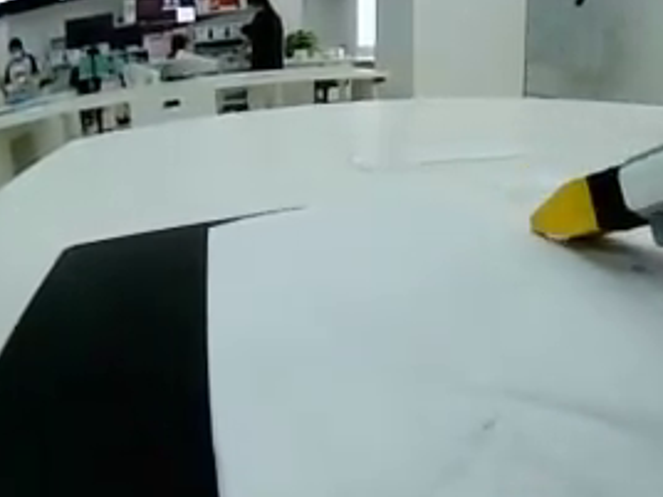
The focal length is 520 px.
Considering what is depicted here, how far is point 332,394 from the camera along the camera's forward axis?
6.74 inches

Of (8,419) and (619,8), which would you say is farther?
(619,8)

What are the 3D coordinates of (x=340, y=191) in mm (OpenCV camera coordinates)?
(6, -45, 412)

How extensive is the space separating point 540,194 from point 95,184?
453 mm

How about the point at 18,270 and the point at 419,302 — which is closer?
the point at 419,302

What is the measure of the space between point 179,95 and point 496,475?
230.8cm

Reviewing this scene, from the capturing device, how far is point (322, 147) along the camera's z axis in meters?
0.60

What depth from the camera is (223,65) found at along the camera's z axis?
4.28 meters

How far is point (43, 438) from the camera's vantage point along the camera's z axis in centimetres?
15.9

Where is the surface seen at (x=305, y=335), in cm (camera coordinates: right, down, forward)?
(-1.1, 3.5, 20.9)

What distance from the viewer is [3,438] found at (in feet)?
0.52

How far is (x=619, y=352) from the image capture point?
16.6 cm

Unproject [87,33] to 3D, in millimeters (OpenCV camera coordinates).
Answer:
(-2675, -2299, 4818)

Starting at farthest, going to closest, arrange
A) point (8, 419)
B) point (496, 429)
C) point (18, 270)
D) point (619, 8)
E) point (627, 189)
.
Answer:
point (619, 8)
point (18, 270)
point (627, 189)
point (8, 419)
point (496, 429)

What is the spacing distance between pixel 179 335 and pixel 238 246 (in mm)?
101

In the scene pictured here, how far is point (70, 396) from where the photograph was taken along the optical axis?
0.18 metres

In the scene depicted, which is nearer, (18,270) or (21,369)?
(21,369)

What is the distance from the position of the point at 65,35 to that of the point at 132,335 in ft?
19.27

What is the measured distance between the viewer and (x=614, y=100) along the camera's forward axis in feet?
9.41

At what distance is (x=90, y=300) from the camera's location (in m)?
0.26

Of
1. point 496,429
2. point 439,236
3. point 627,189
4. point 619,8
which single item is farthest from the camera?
point 619,8

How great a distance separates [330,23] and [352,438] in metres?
6.88

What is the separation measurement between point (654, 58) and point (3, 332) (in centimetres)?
326.3
